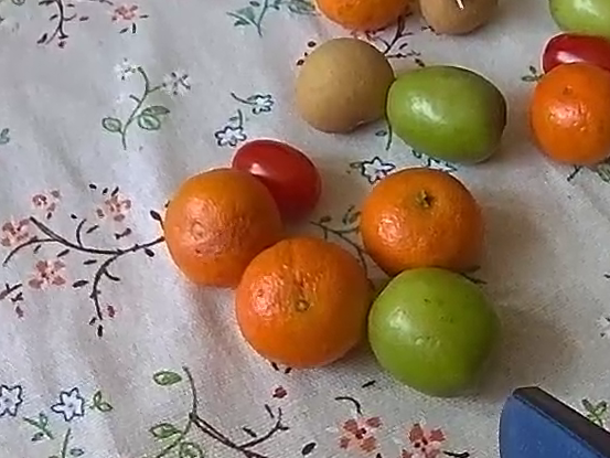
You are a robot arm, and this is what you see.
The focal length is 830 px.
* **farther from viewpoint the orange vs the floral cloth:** the floral cloth
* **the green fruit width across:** 3.0 centimetres
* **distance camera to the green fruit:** 18.3 centimetres
